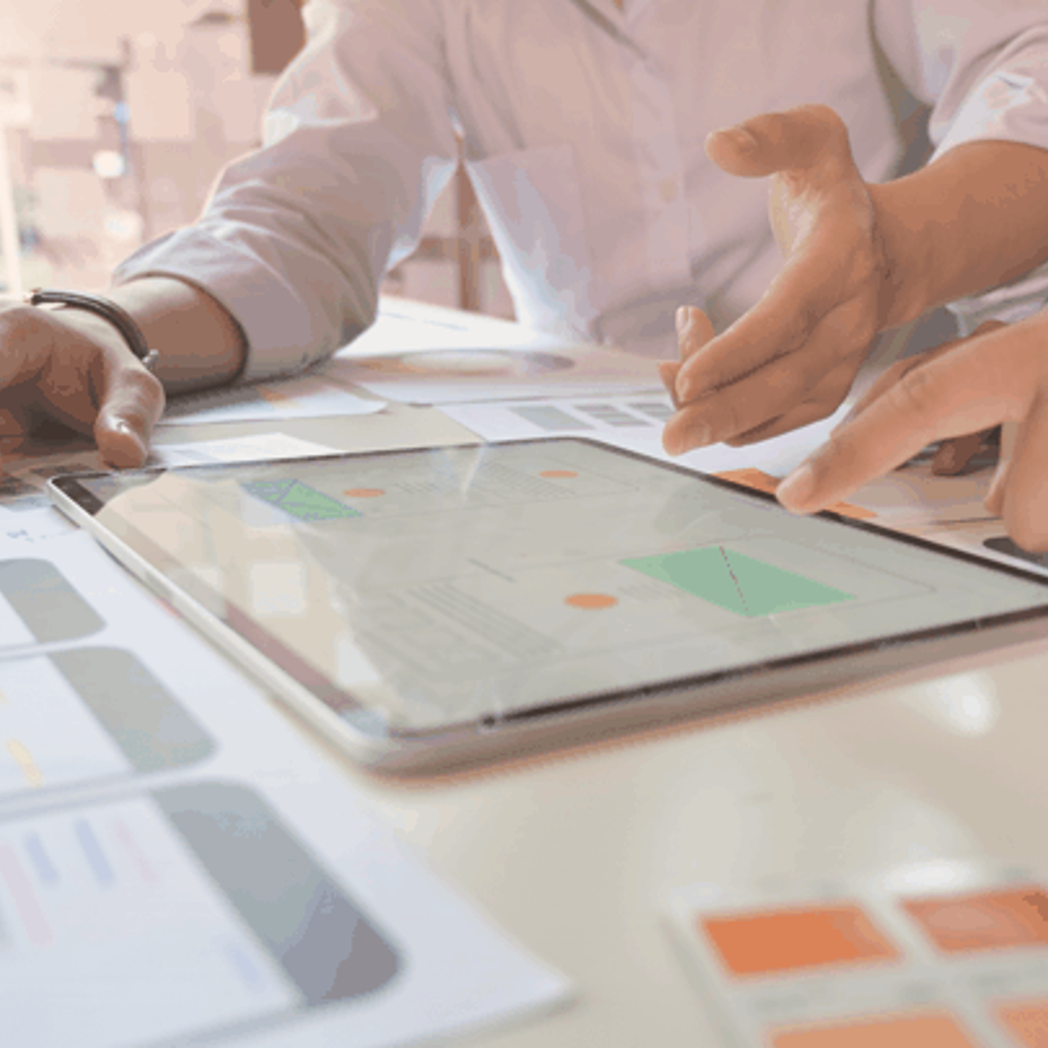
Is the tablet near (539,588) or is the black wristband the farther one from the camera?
The black wristband.
